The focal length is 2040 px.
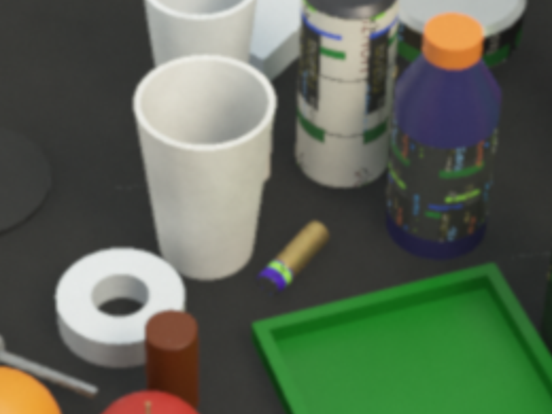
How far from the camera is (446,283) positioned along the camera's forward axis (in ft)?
3.641

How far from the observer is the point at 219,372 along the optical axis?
1080 millimetres

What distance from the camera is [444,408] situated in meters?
1.063

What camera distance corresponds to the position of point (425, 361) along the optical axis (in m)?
1.085

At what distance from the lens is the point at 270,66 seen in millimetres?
1236

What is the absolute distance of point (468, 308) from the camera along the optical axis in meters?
1.112

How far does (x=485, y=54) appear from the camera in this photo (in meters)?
1.240

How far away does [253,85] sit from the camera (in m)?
1.090

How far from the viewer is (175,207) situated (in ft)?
3.561
